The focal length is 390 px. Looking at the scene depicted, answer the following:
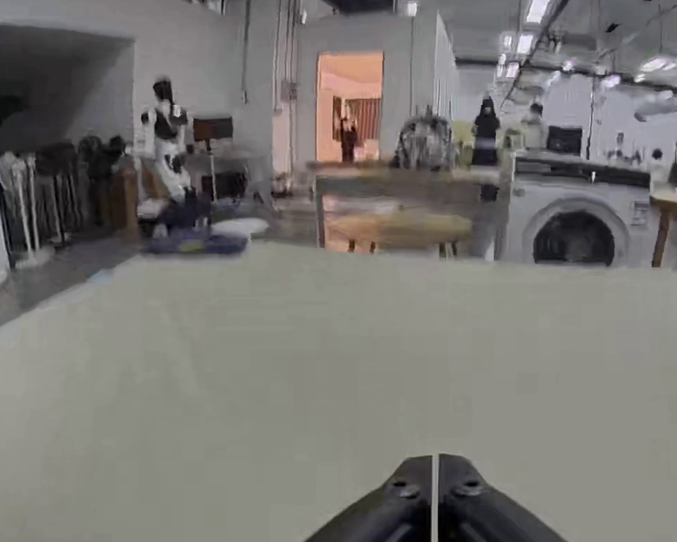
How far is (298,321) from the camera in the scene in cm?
67.1

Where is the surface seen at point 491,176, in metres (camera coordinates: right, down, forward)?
(0.607, -0.393, 1.489)

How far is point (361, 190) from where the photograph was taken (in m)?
1.697

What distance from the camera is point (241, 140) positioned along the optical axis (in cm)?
612.3

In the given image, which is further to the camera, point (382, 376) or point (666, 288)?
point (666, 288)

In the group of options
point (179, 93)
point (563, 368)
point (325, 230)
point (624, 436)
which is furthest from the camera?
point (179, 93)

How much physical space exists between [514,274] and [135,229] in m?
4.478

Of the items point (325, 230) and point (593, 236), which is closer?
point (593, 236)

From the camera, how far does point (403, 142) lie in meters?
1.729

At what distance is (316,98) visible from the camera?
21.093 ft

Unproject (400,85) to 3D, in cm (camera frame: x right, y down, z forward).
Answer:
(88.8, -300.2, 591.4)

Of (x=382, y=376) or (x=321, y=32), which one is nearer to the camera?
(x=382, y=376)

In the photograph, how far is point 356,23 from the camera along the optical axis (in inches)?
228.36

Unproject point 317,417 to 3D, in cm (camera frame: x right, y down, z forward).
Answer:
(-2.9, 16.7, 43.8)

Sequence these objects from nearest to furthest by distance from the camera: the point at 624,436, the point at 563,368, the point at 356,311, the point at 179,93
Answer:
the point at 624,436 → the point at 563,368 → the point at 356,311 → the point at 179,93

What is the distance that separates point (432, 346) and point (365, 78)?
21.605ft

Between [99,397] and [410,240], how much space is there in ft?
4.739

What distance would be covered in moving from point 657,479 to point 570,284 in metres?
0.604

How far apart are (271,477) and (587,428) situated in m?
0.356

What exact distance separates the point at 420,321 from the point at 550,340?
8.82 inches

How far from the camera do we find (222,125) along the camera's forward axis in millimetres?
5447

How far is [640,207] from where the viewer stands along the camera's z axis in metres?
1.220

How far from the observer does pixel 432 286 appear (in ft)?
2.700
